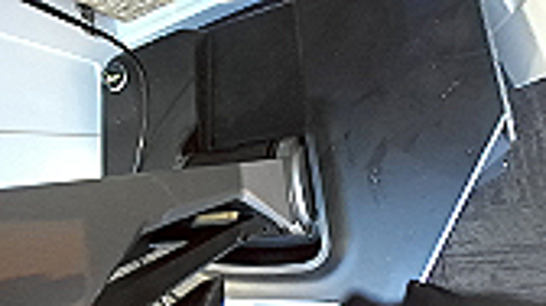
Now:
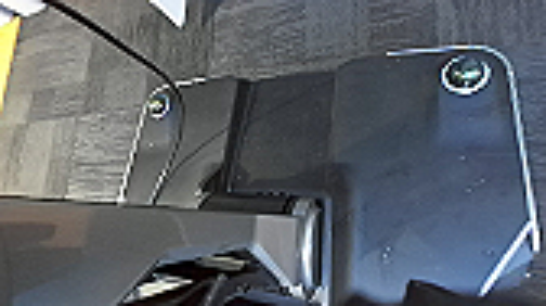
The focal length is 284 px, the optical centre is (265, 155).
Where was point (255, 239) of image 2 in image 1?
[243, 187]
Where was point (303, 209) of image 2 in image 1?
[287, 150]
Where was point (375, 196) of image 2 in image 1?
[355, 122]
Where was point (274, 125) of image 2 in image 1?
[241, 72]
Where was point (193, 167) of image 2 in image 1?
[168, 134]
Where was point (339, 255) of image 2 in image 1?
[330, 186]
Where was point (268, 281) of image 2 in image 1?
[265, 225]
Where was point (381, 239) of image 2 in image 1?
[368, 162]
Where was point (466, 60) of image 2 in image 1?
out of view
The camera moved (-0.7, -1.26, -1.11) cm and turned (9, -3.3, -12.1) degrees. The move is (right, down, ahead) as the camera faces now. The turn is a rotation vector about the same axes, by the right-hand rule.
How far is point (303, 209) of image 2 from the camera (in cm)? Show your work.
Same point in image 1: (287, 150)
Lens distortion: small
Without the rotation = (287, 150) rotated by (-9, 3.3, 12.1) degrees = (300, 201)
Parallax in y = 201 - 209 = -8 px, too small to triangulate
Depth ~ 34.2 cm
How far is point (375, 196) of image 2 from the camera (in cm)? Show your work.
Same point in image 1: (355, 122)
Lens distortion: small
Without the rotation = (355, 122) rotated by (-9, 3.3, 12.1) degrees = (374, 188)
Parallax in y = 188 - 196 = -8 px, too small to triangulate
Depth ~ 38.7 cm
